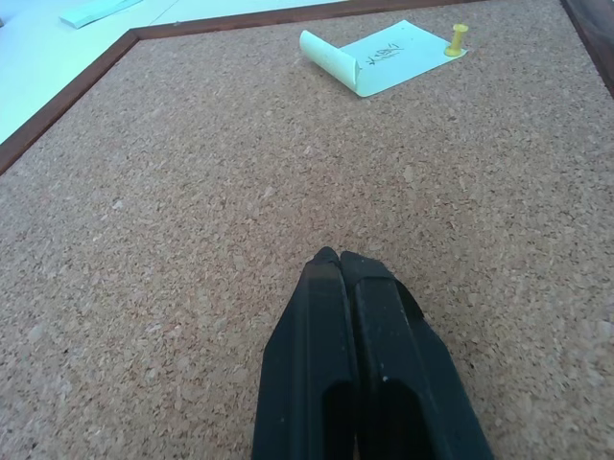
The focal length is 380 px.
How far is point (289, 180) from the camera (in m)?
0.136
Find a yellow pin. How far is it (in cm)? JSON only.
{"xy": [459, 39], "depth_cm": 17.0}
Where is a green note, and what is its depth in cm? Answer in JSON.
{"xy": [388, 59], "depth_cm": 18.0}
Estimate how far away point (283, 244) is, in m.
0.117
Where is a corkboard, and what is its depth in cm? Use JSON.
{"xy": [191, 240], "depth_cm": 12.6}
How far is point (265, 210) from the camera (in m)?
0.129
